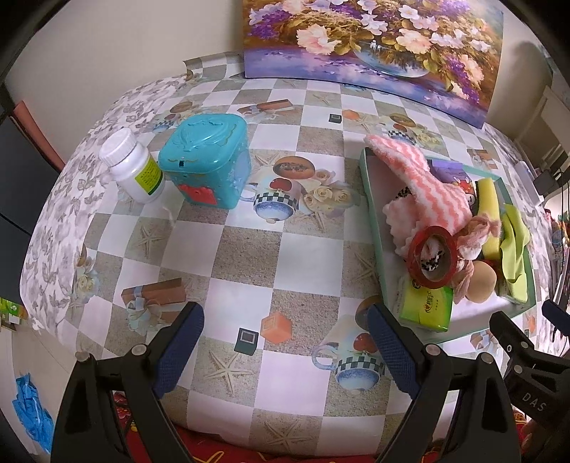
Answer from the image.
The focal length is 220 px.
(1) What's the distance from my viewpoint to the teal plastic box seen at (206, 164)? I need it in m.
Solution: Maybe 0.171 metres.
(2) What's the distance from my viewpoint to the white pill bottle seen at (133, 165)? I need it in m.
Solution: Maybe 0.200 metres.
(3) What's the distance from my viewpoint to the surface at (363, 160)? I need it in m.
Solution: Maybe 0.239 metres.
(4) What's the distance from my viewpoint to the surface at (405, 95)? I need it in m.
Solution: Maybe 0.339 metres.
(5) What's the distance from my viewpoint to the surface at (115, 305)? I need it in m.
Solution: Maybe 0.207 metres.
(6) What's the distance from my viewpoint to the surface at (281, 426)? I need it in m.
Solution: Maybe 0.158 metres.
